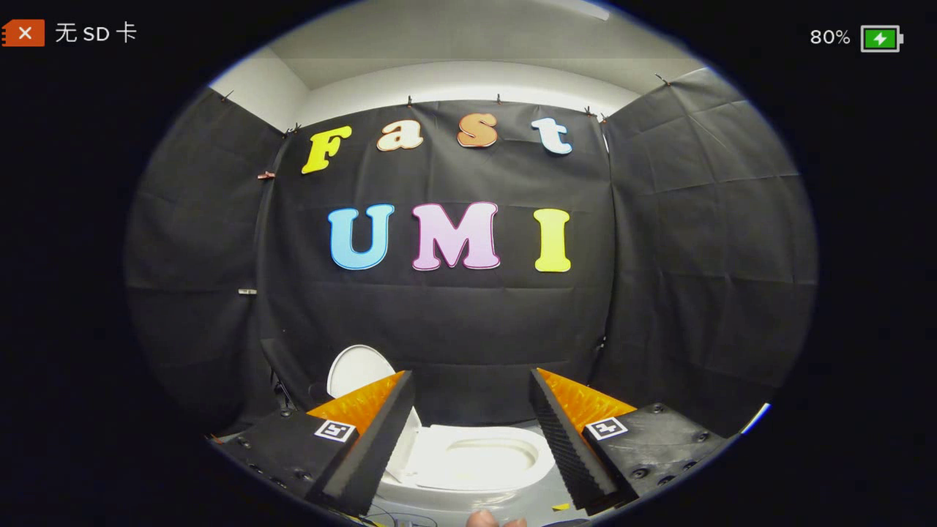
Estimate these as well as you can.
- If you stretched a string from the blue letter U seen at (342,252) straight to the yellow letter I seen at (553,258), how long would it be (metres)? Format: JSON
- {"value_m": 0.927}
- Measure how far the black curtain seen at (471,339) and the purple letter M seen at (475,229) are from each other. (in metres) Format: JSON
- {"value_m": 0.534}
